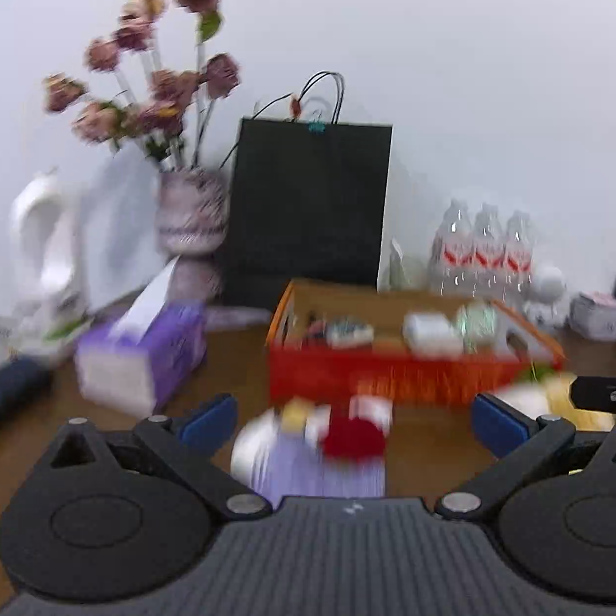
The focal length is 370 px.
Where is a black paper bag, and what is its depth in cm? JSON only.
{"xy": [308, 203], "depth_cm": 56.3}
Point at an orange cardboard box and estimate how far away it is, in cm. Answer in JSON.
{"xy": [396, 380], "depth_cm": 35.8}
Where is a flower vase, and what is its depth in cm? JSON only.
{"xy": [192, 217], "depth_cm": 56.5}
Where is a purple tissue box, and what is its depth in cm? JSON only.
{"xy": [145, 355], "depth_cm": 29.0}
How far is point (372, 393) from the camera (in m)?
0.363
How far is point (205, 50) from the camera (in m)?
0.567
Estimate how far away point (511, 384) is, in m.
0.368
